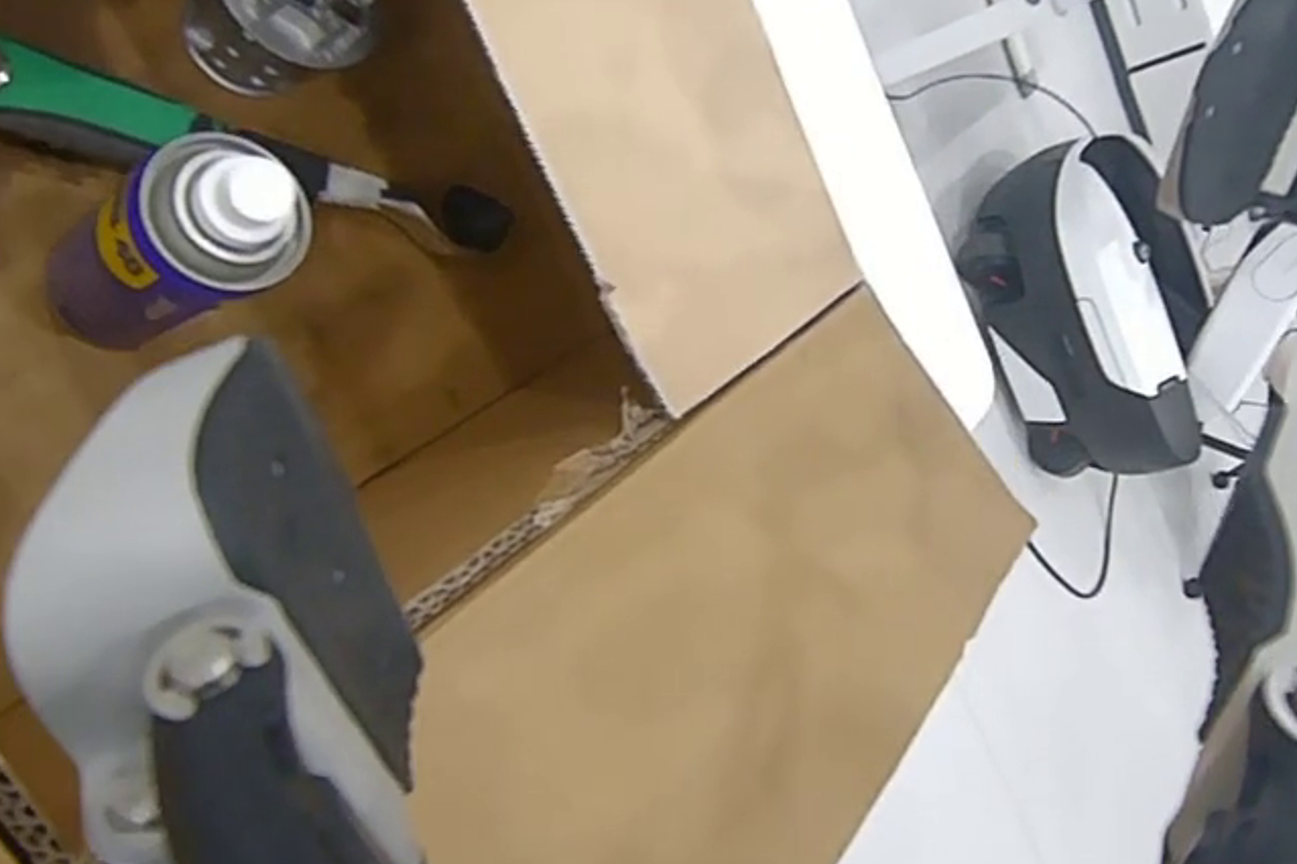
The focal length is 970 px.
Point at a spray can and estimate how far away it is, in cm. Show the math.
Pixel: (208, 224)
Endpoints: (140, 166), (204, 311)
Apparent size = √((204 - 140)² + (311 - 166)²) = 158 px
Physical size ≈ 4.0 cm
Distance = focal length × physical size / apparent size = 970 × 4.0 / 158 = 24.6 cm
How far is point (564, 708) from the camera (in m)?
0.237
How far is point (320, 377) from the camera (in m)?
0.369
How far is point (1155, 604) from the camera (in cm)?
252.7
